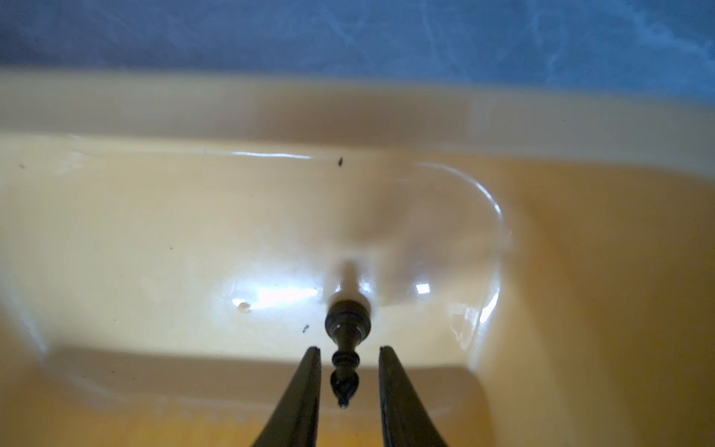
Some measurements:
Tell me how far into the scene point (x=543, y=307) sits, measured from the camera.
~8.6cm
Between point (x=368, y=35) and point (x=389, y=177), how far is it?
~4.2cm
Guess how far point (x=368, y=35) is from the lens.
~7.7cm
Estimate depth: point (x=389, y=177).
~8.8cm
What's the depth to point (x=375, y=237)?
~9.7cm
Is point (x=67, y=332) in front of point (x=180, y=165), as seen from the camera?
no
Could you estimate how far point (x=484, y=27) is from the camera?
~7.5cm
